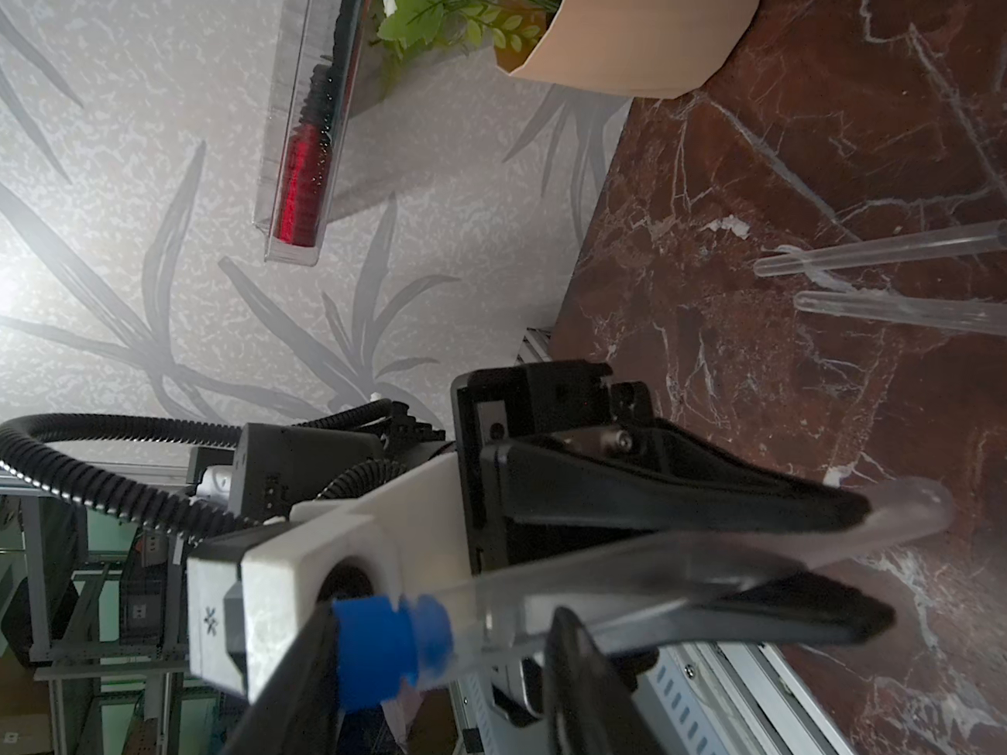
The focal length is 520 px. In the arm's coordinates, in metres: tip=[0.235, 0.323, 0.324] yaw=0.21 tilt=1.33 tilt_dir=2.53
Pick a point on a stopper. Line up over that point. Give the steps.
Stopper: pixel (386, 644)
Going straight down, the gripper lands at: (716, 611)
Error right in the picture ≈ 0.009 m (measured in the arm's xy plane; from this camera angle, the point appears left of the landing spot)
Error up in the picture ≈ 0.000 m
Picture right, in the arm's axes = (cos(yaw), sin(yaw)) = (cos(0.21), sin(0.21)) = (0.978, 0.208)
Picture up, in the arm's axes = (-sin(yaw), cos(yaw)) = (-0.208, 0.978)
Move = error right * picture right + error up * picture up = 0.009 * (0.978, 0.208) + 0.000 * (-0.208, 0.978) = (0.009, 0.002) m
Goal = tip + move = (0.235, 0.323) + (0.009, 0.002) = (0.244, 0.325) m
Distance to move = sqrt(0.009^2 + 0.002^2) = 0.009 m
Already lined up (within 0.02 m)? 0.009 < 0.02, so yes
